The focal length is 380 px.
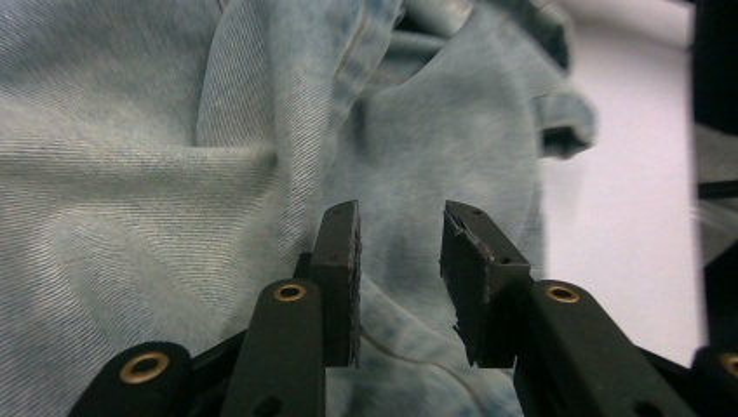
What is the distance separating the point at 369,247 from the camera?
136 mm

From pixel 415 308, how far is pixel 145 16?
131mm

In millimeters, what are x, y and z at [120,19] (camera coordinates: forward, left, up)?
(116, 77, 59)

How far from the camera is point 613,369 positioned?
0.178 ft

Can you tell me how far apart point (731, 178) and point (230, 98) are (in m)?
1.399

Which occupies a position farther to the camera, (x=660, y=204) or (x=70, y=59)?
(x=660, y=204)

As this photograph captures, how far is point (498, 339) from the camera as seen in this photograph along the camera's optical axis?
0.256ft

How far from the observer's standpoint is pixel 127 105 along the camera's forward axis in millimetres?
120

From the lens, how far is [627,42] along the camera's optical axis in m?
0.281

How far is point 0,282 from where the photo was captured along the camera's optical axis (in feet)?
0.268

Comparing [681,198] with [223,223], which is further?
[681,198]

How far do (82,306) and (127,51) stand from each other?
8.3 cm

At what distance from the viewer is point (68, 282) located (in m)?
0.086

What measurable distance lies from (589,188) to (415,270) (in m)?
0.117

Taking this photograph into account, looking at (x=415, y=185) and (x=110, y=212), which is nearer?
(x=110, y=212)

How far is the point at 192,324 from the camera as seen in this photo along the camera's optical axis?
0.302 ft

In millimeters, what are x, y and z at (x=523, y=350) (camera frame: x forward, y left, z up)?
(74, -30, -28)

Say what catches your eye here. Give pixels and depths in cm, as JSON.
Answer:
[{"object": "denim", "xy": [131, 174], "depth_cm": 9.4}]
